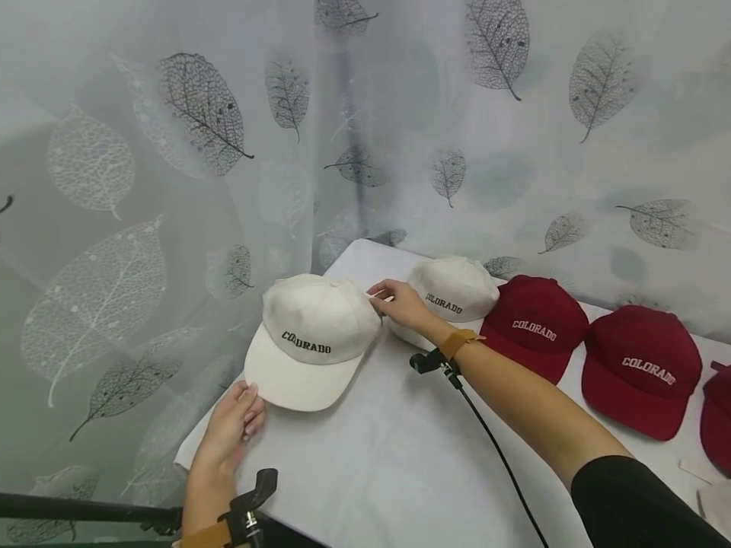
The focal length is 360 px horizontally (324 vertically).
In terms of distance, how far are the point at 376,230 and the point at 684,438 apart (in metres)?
0.722

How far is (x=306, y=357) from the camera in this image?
0.562 m

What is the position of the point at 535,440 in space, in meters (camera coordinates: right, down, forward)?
(0.195, 0.212, 0.396)

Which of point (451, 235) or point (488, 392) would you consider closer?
point (488, 392)

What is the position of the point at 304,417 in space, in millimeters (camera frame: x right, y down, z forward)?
(-101, 269, 619)

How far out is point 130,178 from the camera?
319mm

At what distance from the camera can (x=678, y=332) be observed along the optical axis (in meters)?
0.552

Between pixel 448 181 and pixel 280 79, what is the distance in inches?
13.91

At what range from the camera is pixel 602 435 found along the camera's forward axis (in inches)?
13.82

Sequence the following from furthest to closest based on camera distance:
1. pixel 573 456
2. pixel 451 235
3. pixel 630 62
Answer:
pixel 451 235 → pixel 630 62 → pixel 573 456

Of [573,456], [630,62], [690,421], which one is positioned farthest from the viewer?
[690,421]

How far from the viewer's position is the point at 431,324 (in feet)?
1.751

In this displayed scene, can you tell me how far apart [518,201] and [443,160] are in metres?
0.167

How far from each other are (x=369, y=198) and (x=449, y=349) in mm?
450

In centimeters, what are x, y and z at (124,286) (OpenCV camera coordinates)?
(-23.1, 1.4, 37.1)

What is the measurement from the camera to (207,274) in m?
0.480

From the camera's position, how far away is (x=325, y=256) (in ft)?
2.862

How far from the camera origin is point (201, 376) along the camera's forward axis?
577 mm

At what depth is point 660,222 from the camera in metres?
0.572

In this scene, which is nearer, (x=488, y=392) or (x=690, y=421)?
(x=488, y=392)

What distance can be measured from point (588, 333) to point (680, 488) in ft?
0.910

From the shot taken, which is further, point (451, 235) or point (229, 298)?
point (451, 235)

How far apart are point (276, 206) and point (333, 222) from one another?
252 millimetres
